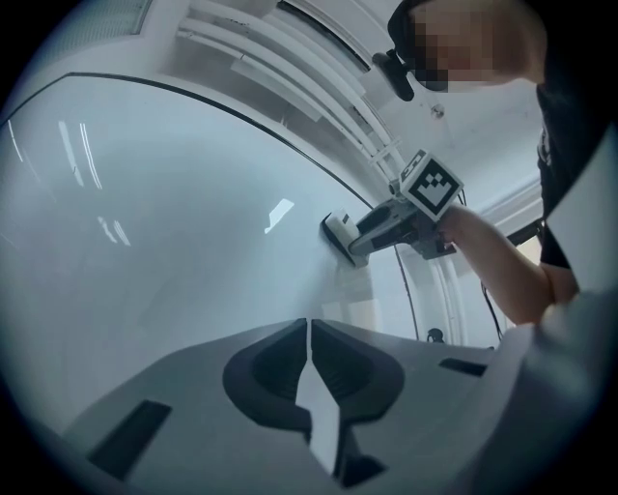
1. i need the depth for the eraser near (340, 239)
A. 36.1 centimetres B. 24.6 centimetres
B.
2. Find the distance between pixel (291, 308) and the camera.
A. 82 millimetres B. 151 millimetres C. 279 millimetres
B.
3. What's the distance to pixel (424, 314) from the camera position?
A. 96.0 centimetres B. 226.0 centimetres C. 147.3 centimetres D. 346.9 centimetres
C.
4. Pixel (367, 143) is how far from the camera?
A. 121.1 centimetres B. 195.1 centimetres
A.
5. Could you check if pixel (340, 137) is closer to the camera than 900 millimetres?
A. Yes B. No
B.
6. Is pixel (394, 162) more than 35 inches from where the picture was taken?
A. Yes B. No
A.
